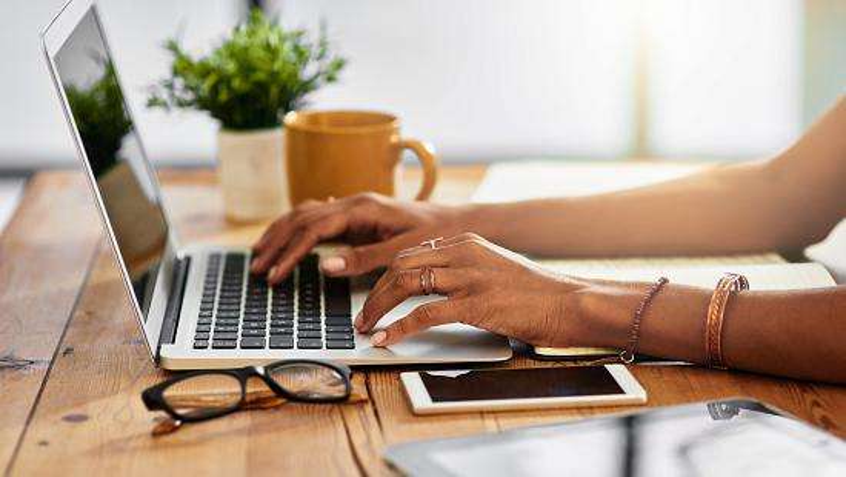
depth from camera for the white ceramic planter
Answer in a sentence.
=> It's roughly 5.5 ft from the lens.
Depth to the laptop keyboard, please. Answer in a sentence.
=> The depth is 4.6 ft.
Compare the mustard yellow mug with the eyeglasses: which one is closer to the camera? Tell me briefly.
=> The eyeglasses, it seems.
Please compare the spot at pixel 248,376 and the spot at pixel 225,291 and say which is nearer to the camera. Answer in a sentence.
=> The spot at pixel 248,376 is closer to the camera.
What depth does the camera see the spot at pixel 63,319 at? Tell me briefly.
=> 4.7 ft, roughly.
If I drew a straight line from the white ceramic planter at pixel 253,174 to the mustard yellow mug at pixel 349,154, how long would it be? Answer in a sentence.
=> That's roughly 0.3 ft.
